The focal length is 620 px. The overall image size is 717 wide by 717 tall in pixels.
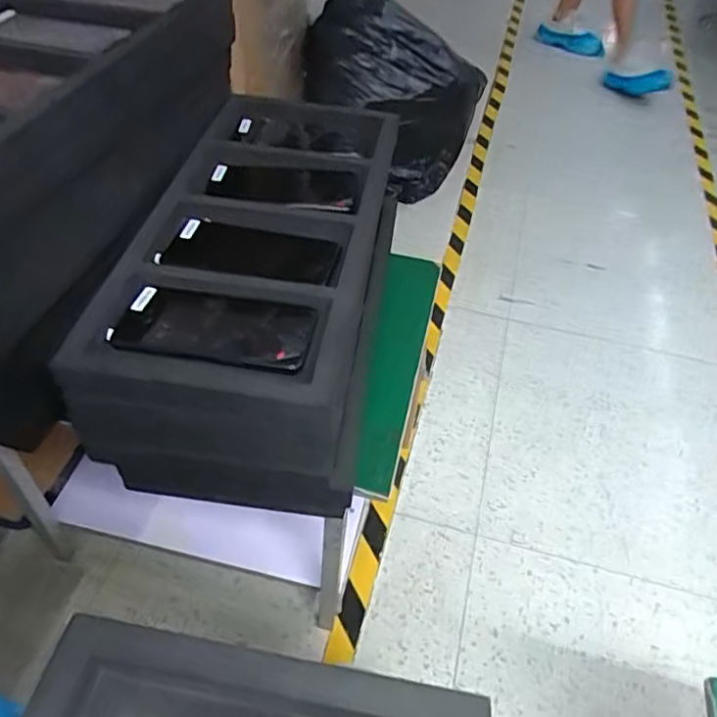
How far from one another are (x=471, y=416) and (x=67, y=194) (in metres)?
0.932

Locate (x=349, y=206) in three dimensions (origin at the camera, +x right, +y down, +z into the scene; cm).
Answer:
(-1.0, -16.6, 67.1)

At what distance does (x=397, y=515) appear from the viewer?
1.160 metres

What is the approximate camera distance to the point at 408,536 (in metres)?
1.128

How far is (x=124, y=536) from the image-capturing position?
3.326ft

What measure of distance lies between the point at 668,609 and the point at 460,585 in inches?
14.10

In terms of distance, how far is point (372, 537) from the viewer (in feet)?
3.651

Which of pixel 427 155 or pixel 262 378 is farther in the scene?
pixel 427 155

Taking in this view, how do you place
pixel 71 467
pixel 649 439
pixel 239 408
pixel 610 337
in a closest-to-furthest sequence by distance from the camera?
1. pixel 239 408
2. pixel 71 467
3. pixel 649 439
4. pixel 610 337

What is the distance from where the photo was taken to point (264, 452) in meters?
0.512

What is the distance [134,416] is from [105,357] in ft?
0.176

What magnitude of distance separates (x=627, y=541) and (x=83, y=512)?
964mm

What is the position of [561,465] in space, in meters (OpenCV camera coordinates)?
(0.409, 0.216, 1.238)

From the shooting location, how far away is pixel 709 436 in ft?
4.359

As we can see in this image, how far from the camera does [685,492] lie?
122.5cm

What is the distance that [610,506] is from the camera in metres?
1.187

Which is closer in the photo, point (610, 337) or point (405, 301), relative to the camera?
point (405, 301)

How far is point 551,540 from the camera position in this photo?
1138mm

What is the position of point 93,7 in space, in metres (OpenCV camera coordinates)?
(-0.310, -0.411, 0.720)

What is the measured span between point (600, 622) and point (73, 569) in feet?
2.957

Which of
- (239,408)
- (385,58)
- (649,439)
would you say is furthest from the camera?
(385,58)

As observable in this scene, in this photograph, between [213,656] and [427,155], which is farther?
[427,155]

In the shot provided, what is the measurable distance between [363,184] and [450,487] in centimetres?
70.9
